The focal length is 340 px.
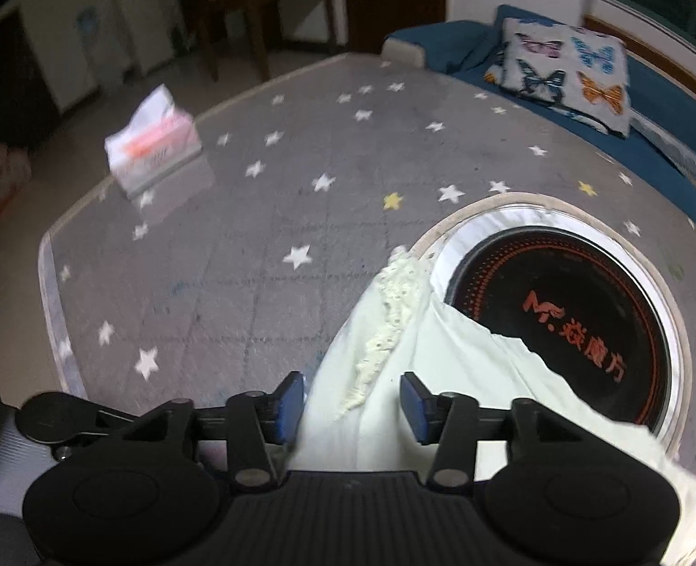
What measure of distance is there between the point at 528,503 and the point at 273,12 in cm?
342.6

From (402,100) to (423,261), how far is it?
12.31 inches

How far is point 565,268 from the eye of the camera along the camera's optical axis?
0.894 ft

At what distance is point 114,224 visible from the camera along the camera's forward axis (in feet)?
1.153

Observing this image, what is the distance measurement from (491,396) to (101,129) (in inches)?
132.97

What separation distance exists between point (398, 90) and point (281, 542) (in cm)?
57.3

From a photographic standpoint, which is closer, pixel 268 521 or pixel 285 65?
pixel 268 521

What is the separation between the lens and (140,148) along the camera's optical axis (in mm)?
347

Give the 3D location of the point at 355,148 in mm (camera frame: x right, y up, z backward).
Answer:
(9, 160, -383)

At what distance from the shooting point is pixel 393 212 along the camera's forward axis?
0.317m

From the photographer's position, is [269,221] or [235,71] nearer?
[269,221]

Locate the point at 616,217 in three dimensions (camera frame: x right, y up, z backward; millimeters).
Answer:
(320, 83, -306)

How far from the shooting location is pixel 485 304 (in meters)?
0.257

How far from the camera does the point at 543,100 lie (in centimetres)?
108.1

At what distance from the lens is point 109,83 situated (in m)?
2.984

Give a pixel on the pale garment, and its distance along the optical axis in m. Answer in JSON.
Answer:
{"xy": [447, 360], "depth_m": 0.201}

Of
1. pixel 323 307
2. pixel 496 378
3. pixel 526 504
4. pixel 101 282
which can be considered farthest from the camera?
pixel 101 282

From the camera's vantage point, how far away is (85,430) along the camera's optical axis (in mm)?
113
